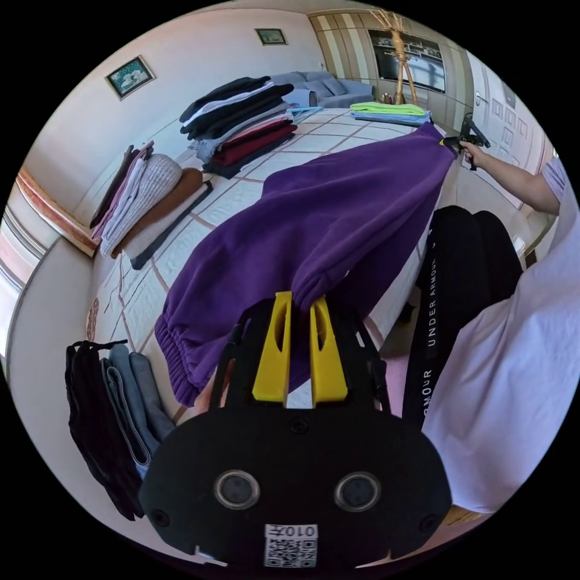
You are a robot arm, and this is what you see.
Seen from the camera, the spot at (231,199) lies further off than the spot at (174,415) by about 22.4 cm.
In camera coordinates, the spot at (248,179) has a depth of 48.9 cm.
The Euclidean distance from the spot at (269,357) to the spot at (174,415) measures 34.6 cm.
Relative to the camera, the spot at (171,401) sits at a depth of 25.1 cm.
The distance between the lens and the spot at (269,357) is 7.6 cm.
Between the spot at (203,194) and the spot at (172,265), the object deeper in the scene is the spot at (203,194).
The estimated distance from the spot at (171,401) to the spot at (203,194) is 64.8 cm.
